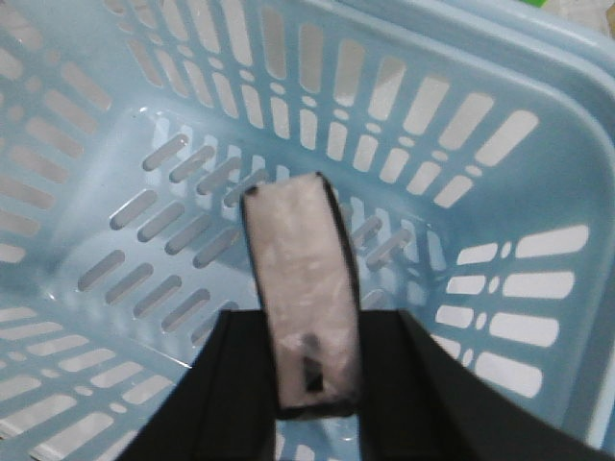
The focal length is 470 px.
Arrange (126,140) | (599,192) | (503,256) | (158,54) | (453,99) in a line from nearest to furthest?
1. (599,192)
2. (453,99)
3. (503,256)
4. (158,54)
5. (126,140)

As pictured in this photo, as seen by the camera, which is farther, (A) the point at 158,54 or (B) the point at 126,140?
(B) the point at 126,140

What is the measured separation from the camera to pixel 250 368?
90mm

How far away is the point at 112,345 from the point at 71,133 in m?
0.137

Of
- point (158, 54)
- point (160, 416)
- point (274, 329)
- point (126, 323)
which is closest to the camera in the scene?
point (160, 416)

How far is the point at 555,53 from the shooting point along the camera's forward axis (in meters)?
0.162

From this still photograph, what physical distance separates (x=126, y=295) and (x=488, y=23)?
26.8 cm

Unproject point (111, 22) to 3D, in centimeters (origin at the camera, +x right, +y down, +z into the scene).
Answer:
(-10.7, -11.0, 26.6)

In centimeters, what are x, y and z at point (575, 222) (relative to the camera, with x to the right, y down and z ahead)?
(10.7, 0.1, 18.8)

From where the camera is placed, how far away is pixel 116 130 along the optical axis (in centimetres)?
33.9

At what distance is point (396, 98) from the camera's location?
0.219 m

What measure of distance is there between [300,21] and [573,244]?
5.51 inches

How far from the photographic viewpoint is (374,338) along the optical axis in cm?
10.0

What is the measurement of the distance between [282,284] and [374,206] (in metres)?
0.237

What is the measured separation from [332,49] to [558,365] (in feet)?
0.490

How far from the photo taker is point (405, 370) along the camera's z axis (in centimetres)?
9.1

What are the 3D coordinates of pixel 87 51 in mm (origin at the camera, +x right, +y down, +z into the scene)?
(-126, -98, 278)

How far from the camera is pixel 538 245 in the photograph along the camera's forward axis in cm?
20.9

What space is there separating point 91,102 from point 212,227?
0.366 ft

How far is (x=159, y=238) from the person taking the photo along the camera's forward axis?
1.079 ft

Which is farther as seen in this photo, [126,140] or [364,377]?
[126,140]

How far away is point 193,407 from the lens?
0.260ft

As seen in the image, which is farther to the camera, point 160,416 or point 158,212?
point 158,212
